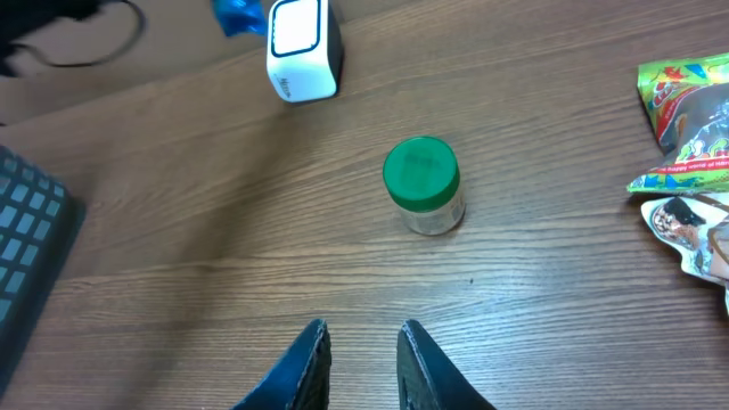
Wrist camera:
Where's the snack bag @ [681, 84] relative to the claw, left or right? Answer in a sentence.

To grasp the snack bag @ [681, 84], the jaws have to slide right.

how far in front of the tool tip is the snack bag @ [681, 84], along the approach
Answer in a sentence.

Along where the gripper points, the separation between its tips and the snack bag @ [681, 84] is 0.266 metres.

